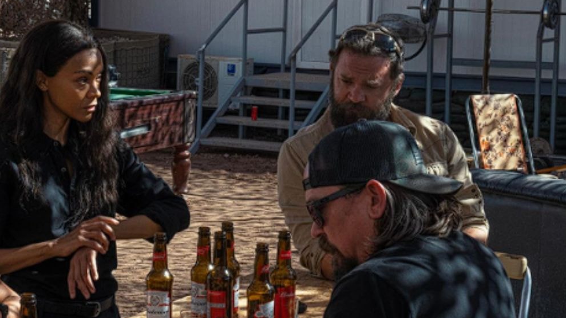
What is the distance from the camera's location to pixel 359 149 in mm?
2860

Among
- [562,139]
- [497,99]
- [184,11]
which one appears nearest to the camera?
[497,99]

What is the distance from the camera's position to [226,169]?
47.3ft

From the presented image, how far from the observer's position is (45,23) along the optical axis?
454 cm

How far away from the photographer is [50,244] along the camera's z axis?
4.24 meters

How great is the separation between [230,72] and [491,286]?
1370 centimetres

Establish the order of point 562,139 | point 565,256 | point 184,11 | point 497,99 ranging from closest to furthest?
point 565,256 → point 497,99 → point 562,139 → point 184,11

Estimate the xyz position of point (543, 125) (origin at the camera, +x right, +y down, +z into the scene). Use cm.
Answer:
(333, -43, 1526)

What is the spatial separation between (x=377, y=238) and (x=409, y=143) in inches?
10.1

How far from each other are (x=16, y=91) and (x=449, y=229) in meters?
2.11

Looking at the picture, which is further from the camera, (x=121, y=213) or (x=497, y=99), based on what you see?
(x=497, y=99)

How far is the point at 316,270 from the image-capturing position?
4.81 m

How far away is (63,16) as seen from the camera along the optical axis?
17.8 m

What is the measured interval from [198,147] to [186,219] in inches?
423

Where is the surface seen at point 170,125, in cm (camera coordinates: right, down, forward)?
(-106, -32, 1134)

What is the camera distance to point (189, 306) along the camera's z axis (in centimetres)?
448

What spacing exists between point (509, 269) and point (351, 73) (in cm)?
99

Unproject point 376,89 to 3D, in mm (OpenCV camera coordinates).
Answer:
(373, -275, 4754)

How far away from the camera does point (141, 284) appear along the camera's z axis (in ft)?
28.8

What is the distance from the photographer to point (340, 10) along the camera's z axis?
16299 millimetres

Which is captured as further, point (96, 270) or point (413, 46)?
point (413, 46)

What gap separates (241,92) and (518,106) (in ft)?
17.4
